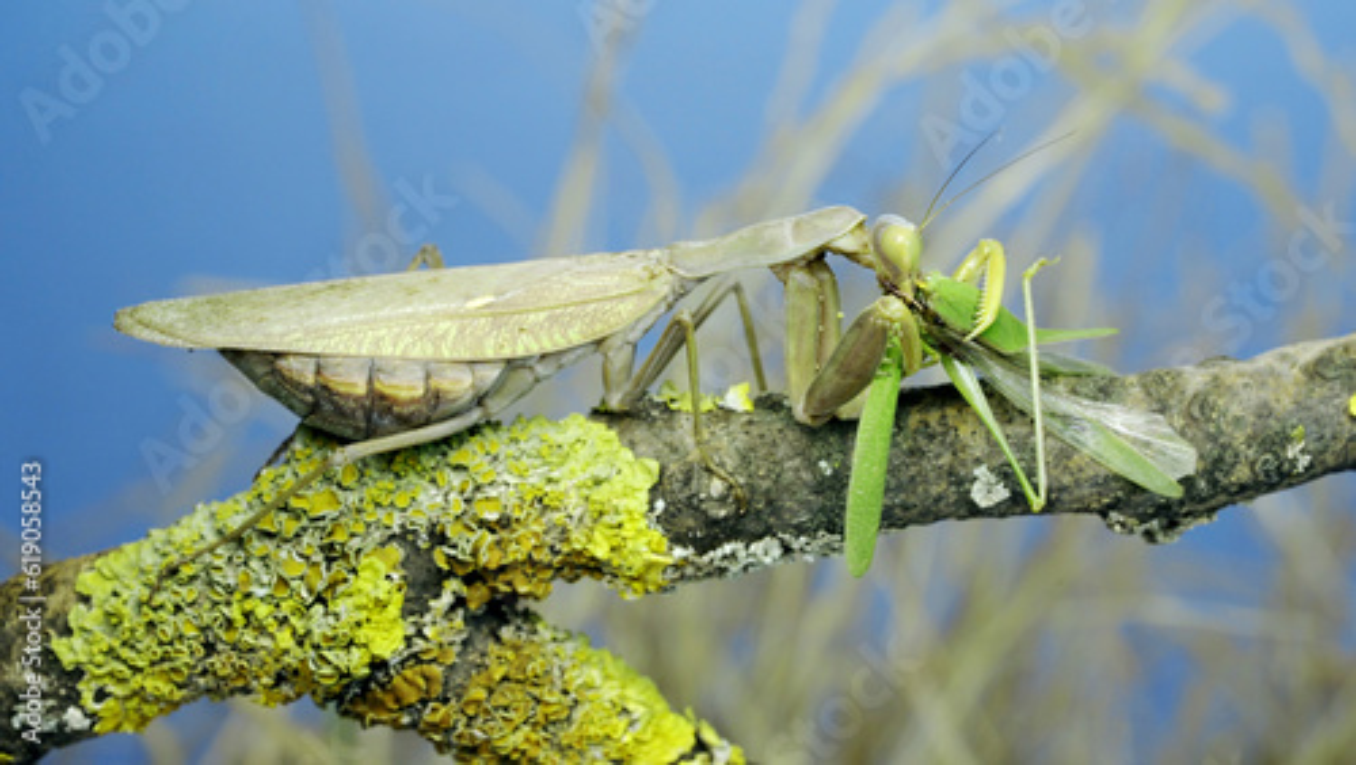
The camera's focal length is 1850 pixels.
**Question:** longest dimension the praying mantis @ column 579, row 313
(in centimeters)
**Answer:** 7.2 centimeters.

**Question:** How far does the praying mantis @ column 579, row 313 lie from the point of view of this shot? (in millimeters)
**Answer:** 146 millimeters.

